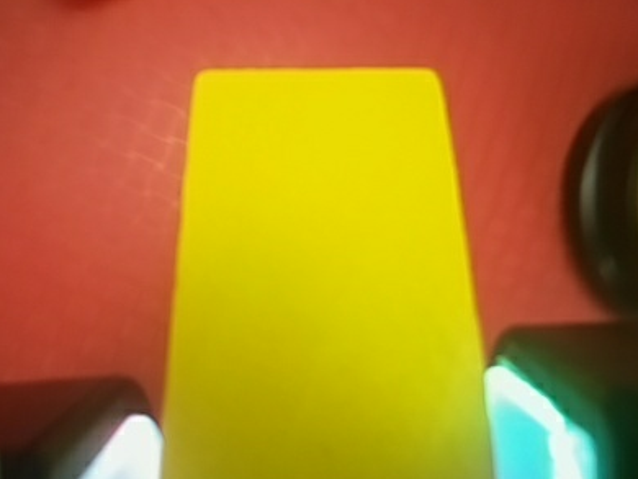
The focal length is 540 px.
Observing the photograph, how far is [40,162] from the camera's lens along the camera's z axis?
0.475 ft

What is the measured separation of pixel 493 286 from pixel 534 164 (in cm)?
4.2

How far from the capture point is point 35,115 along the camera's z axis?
0.14m

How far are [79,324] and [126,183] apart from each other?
1.61 inches

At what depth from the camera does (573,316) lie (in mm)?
178

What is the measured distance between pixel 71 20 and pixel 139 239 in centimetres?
6.4

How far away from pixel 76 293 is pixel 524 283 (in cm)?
13.6

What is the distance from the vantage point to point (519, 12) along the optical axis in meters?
0.17

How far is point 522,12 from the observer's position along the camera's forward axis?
0.17 metres

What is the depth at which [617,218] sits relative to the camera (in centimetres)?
15.7

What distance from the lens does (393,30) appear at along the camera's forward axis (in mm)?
165

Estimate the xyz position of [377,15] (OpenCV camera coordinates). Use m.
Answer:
(0.018, -0.069, 0.164)

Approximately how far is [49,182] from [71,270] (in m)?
0.03

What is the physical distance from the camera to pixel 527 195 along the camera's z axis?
174 millimetres

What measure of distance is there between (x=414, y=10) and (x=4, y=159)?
0.13 metres

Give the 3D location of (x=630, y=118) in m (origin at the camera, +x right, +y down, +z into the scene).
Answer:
(0.096, -0.037, 0.161)

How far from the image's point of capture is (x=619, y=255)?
0.16 meters

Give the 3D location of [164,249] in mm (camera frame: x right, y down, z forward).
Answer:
(-43, 3, 152)
